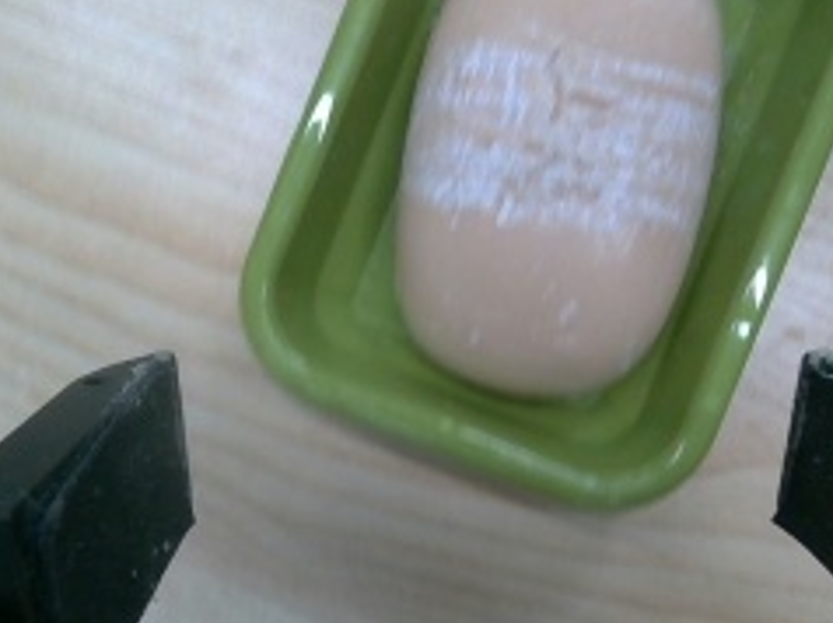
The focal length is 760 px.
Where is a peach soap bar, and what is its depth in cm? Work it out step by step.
Pixel: (561, 148)
Edge pixels: (407, 153), (703, 183)
Size in pixels = √((703 - 407)² + (183 - 153)²) = 298 px
Physical size ≈ 5.4 cm
Depth = focal length × physical size / size in pixels = 760 × 5.4 / 298 = 13.8 cm
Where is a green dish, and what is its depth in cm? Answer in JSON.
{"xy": [600, 449], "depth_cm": 14.9}
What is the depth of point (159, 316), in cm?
17.6
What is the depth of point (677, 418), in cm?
14.1
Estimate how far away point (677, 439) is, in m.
0.138
